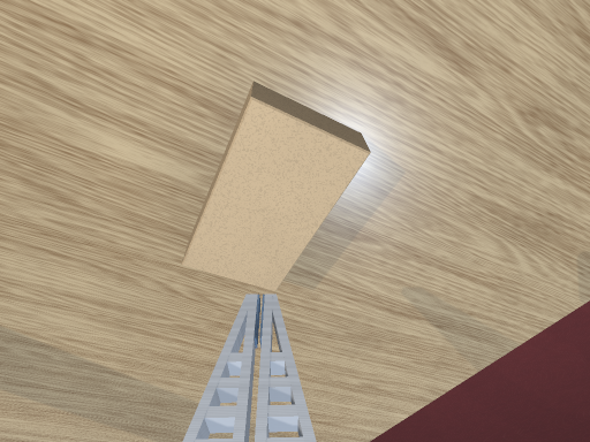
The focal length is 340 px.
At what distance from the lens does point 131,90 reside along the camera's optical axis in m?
0.152

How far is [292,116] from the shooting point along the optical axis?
0.140 meters

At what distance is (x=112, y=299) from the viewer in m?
0.237

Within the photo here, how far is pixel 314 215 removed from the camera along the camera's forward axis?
6.77 inches

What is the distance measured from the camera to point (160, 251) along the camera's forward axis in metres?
0.211

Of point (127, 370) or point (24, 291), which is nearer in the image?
point (24, 291)

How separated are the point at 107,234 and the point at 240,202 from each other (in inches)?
3.66

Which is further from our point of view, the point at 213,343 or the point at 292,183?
the point at 213,343

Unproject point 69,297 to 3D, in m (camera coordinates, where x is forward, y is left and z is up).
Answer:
(0.233, 0.154, -0.052)

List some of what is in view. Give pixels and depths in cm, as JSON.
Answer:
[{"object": "box", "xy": [272, 189], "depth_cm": 16.1}]

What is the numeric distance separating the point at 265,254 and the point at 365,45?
112 millimetres

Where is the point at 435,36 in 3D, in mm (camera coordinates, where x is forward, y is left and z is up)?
(144, -59, 78)

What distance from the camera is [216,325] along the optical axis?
0.854 ft

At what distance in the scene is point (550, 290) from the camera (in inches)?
10.04

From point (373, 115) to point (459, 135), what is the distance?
0.153 feet

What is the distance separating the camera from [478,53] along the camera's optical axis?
14.9cm

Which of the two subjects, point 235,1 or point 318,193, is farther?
point 318,193

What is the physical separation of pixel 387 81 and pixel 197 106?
0.287 ft
